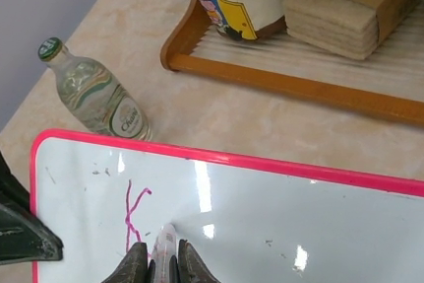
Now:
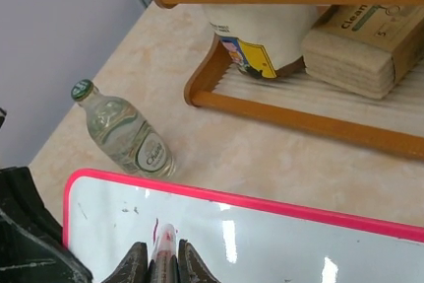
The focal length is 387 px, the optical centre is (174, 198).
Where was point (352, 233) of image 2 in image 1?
[338, 188]
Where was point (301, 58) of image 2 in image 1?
[282, 18]
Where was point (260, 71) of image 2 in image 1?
[239, 32]
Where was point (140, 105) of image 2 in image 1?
[115, 70]
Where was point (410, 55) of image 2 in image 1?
[395, 13]
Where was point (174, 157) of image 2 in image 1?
[151, 123]
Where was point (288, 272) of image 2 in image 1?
[270, 233]
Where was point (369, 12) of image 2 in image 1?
out of view
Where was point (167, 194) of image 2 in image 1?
[140, 154]
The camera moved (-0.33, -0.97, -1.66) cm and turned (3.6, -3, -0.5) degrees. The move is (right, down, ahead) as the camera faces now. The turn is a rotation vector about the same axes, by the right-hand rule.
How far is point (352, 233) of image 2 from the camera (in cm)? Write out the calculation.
Match in image 1: (338, 188)
Lens distortion: small
Corrected for the turn = (338, 188) rotated by (-3.6, 3, 0.5) degrees = (363, 214)
Disparity in y = 214 − 233 = -19 px
Pixels from centre = 214 − 198 = 16 px
Depth = (focal length × move down − pixels from centre × move ahead) ÷ disparity = (387 × (-0.97) − 16 × (-1.66)) ÷ (-19) = (-375.39 − (-26.56)) ÷ (-19) = -348.83 ÷ (-19) = 18.4 cm
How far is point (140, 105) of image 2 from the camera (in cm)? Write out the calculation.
Match in image 1: (115, 70)
Lens distortion: small
Corrected for the turn = (115, 70) rotated by (-3.6, 3, 0.5) degrees = (137, 97)
Disparity in y = 97 − 105 = -8 px, too small to triangulate
Estimated depth ≈ 63.1 cm
